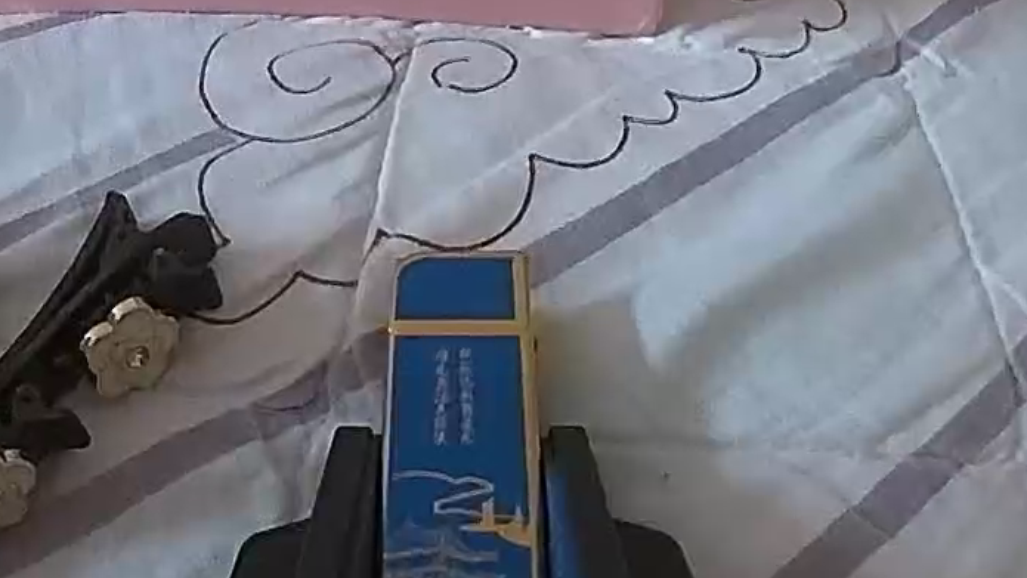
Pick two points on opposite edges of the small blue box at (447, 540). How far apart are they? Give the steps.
Real span ~ 1.7 cm
Opposite edges: (381, 540), (540, 540)
Span in pixels = 540 - 381 = 159 px
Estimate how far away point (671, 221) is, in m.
0.148
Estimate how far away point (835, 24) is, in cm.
18.9
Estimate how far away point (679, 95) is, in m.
0.171
